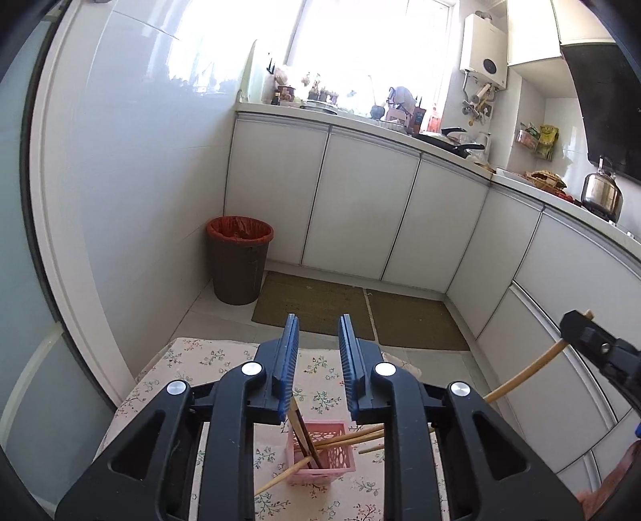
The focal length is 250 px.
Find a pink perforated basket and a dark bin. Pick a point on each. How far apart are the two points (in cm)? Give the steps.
Pink perforated basket: pixel (323, 453), depth ≈ 26.6 cm
Dark bin: pixel (238, 261), depth ≈ 84.9 cm
Offset across the image ≈ 39.7 cm
Depth offset = 84.9 − 26.6 = 58.3 cm
Straight-line distance = √(offset across the image² + depth offset²) = √(39.7² + 58.3²) = 70.5 cm
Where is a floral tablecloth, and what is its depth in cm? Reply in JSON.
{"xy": [200, 357], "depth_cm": 41.0}
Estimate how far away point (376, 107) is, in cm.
131.6
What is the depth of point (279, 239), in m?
1.114
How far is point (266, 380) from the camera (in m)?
0.076
